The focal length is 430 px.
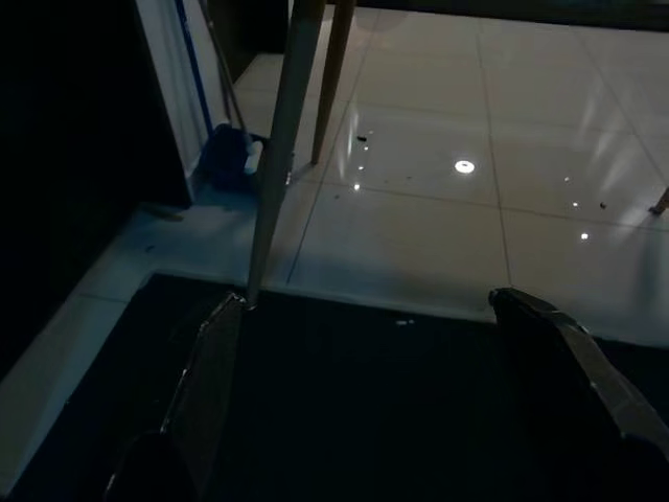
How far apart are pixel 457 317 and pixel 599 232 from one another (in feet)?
1.806

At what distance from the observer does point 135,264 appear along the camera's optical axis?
1.087 m

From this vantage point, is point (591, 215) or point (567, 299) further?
point (591, 215)

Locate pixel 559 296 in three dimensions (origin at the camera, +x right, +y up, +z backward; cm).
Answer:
(53.7, -10.9, -106.4)

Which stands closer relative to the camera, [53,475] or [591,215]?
[53,475]

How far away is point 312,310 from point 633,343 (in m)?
0.732

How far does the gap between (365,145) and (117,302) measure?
0.904 metres

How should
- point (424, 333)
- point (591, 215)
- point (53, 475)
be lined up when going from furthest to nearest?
point (591, 215) → point (424, 333) → point (53, 475)

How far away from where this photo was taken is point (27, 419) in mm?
827

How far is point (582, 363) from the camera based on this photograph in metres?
0.077

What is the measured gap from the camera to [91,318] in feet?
3.200

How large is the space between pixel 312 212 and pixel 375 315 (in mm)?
386

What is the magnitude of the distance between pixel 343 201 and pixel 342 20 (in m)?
0.479

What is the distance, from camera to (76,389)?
868 millimetres

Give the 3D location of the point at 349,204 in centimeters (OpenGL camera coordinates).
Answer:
(2.4, 13.9, -126.8)

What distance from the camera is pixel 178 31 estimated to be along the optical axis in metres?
1.029

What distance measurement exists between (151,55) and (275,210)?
18.54 inches

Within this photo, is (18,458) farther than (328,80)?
No

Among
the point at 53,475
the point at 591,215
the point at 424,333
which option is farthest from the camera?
the point at 591,215

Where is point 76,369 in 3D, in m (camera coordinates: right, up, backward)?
(-0.554, -0.245, -0.896)

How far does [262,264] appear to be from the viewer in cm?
91.7

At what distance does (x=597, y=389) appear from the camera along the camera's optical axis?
75 millimetres

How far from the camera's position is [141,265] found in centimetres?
108.5
